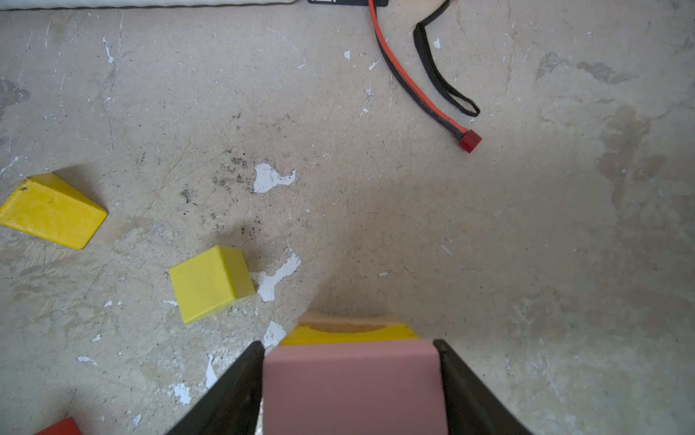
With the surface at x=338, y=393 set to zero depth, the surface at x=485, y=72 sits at 0.109m.
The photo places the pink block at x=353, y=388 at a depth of 0.080m.
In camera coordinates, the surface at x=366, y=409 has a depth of 0.079m.
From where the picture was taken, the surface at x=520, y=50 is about 0.191m away.
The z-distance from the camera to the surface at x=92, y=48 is 0.200m.
